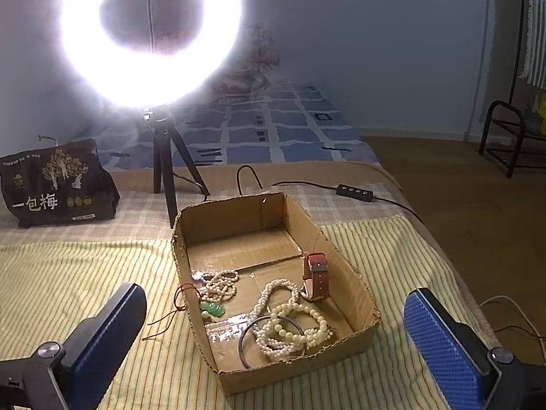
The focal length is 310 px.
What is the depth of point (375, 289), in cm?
37.8
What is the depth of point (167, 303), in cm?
36.0
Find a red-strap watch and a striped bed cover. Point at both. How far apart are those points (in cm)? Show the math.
Red-strap watch: at (315, 275), depth ≈ 33.7 cm
Striped bed cover: at (67, 298), depth ≈ 35.0 cm
Gap in the image plane ≈ 33.8 cm
Depth gap = 35.0 - 33.7 = 1.3 cm
Straight-line distance = √(gap in the image plane² + depth gap²) = √(33.8² + 1.3²) = 33.8 cm
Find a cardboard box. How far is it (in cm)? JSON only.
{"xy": [270, 288], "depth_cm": 37.6}
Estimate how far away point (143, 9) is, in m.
0.383
